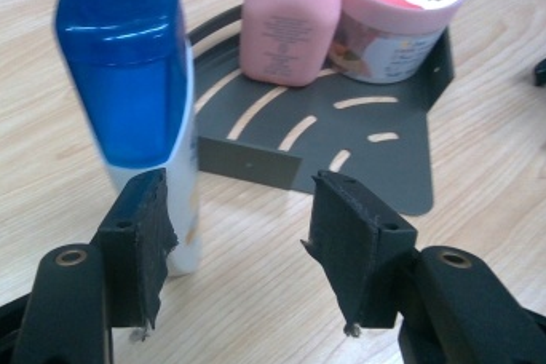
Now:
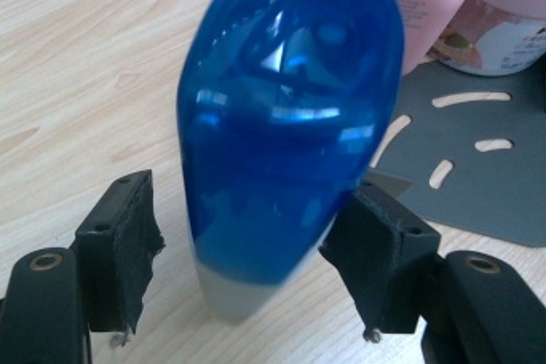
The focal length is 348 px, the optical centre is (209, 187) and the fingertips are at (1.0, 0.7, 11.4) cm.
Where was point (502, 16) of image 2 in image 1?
[374, 33]
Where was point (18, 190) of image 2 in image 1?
out of view
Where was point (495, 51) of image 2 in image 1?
[378, 63]
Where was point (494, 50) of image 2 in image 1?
[376, 61]
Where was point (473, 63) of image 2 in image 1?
[364, 73]
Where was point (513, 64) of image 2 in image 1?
[395, 73]
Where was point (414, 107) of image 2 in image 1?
[319, 109]
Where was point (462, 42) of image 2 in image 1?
[354, 56]
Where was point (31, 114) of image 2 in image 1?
out of view
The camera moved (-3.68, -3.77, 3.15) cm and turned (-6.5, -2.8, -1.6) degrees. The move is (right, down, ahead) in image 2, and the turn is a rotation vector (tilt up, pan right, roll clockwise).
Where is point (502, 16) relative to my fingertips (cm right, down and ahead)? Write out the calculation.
Same point in image 1: (374, 33)
Lens distortion: small
With the camera's turn undone = (374, 33) rotated by (6.5, 2.8, 1.6) degrees = (411, -16)
Shift in x = 411 − 502 = -91 px
Pixels from centre = 411 − 209 = 202 px
Depth = (focal length × move right − pixels from centre × move ahead) ÷ shift = (348 × (-3.68) − 202 × 3.15) ÷ (-91) = (-1280.64 − 636.3) ÷ (-91) = -1916.94 ÷ (-91) = 21.1 cm
Right of the camera ≈ 17.9 cm
Down from the camera ≈ -10.5 cm
From the fingertips = (right, down, depth) − fingertips = (17.9, -10.5, 21.1) − (1.0, 0.7, 11.4) = (16.9, -11.2, 9.7) cm
If I closed now, would that point be between the fingertips? no
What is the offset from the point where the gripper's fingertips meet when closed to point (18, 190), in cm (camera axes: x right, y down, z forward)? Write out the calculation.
Same point in image 1: out of view, so can't triangulate
Depth ≈ 22.7 cm
Right of the camera = (x − centre x) × depth ÷ focal length = (18 − 209) × 22.7 ÷ 348 = -12.5 cm
Down from the camera = (y − centre y) × depth ÷ focal length = (190 − 187) × 22.7 ÷ 348 = 0.2 cm
From the fingertips = (right, down, depth) − fingertips = (-12.5, 0.2, 22.7) − (1.0, 0.7, 11.4) = (-13.5, -0.5, 11.3) cm
If I closed now, would that point be between the fingertips? no
